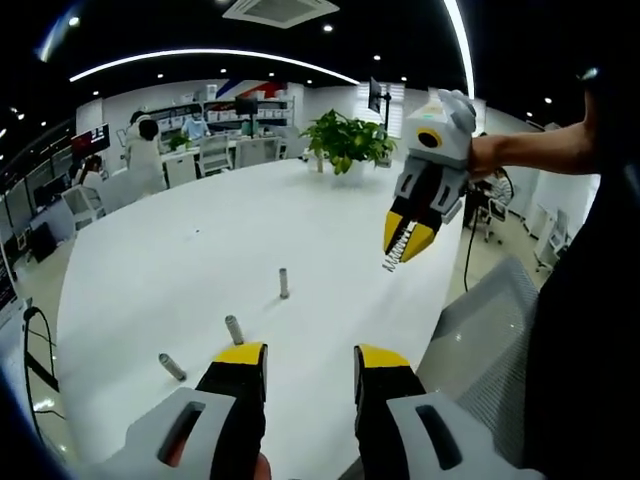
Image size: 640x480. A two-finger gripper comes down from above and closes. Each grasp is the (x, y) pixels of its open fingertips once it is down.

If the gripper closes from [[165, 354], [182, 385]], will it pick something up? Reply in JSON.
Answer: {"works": true}

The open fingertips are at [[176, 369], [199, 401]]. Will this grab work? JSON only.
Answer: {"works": false, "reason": "finger_hits_object"}

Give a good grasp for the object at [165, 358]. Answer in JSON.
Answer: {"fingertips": [[167, 377], [181, 361]]}

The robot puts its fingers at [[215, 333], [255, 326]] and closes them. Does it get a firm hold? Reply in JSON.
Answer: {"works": true}

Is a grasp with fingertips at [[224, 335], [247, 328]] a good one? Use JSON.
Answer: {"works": true}

